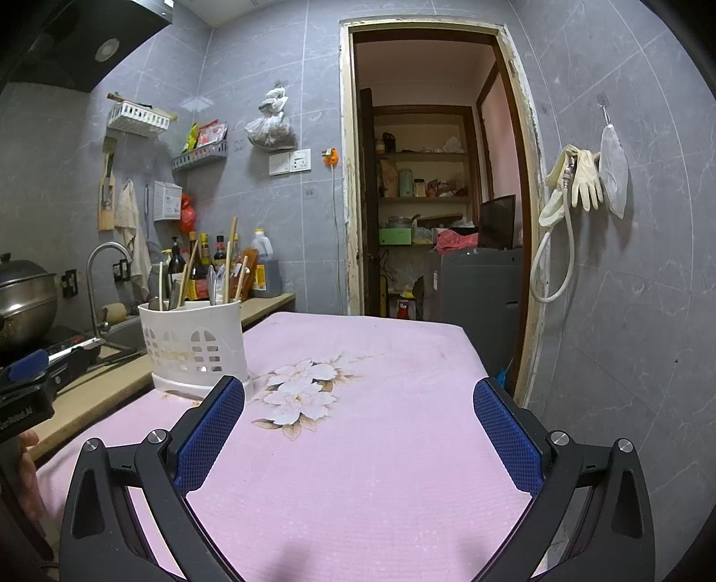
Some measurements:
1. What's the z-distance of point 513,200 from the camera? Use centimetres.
117.5 centimetres
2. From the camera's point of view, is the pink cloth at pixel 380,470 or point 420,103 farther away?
point 420,103
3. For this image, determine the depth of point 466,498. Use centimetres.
16.1 centimetres
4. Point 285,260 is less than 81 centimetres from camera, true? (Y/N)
N
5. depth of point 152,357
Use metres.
0.324 metres
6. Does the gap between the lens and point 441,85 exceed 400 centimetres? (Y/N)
N
